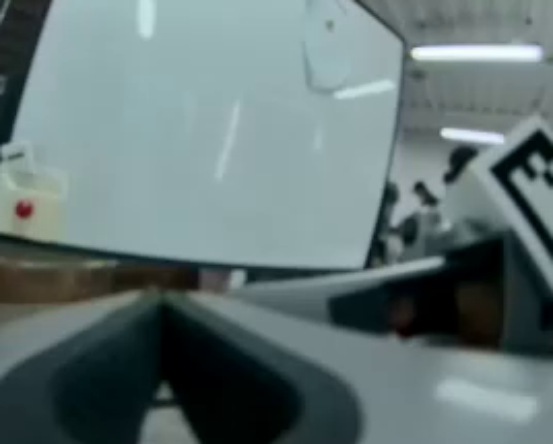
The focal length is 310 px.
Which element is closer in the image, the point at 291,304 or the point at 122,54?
the point at 291,304

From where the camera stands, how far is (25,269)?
1.382 metres

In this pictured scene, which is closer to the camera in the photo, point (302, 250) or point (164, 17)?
point (164, 17)

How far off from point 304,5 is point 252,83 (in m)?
0.320

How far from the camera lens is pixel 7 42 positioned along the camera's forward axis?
186.2cm

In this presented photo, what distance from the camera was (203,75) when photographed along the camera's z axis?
0.640 metres

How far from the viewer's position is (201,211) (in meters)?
0.733

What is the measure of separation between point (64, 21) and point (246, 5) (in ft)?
1.500

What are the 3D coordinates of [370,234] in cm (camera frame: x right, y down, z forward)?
(35.3, 5.2, 125.2)

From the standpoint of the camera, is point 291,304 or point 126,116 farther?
point 126,116

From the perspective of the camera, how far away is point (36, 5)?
171.5 centimetres

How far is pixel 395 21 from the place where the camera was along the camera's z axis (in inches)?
111.74

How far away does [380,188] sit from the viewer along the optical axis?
123.0cm

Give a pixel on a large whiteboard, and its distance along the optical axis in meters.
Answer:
(197, 108), 0.654 meters

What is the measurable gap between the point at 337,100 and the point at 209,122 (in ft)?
1.533

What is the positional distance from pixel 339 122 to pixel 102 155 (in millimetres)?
730

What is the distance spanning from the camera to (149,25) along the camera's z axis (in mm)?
526

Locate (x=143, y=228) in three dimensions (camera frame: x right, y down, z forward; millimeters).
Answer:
(-284, 23, 647)
